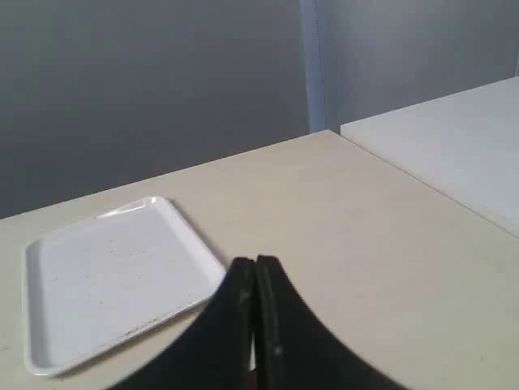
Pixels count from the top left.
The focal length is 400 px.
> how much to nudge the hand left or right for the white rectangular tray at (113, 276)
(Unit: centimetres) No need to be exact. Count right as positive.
-16
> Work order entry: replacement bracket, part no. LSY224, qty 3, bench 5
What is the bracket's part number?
LSY224
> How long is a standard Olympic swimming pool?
A standard Olympic swimming pool is 50 metres long.
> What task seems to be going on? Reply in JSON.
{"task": "unclear, possibly moving something on a tabletop with a gripper"}
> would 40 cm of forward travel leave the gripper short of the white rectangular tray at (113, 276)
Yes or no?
No
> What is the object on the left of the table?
It is an empty, shallow white tray with rounded corners.
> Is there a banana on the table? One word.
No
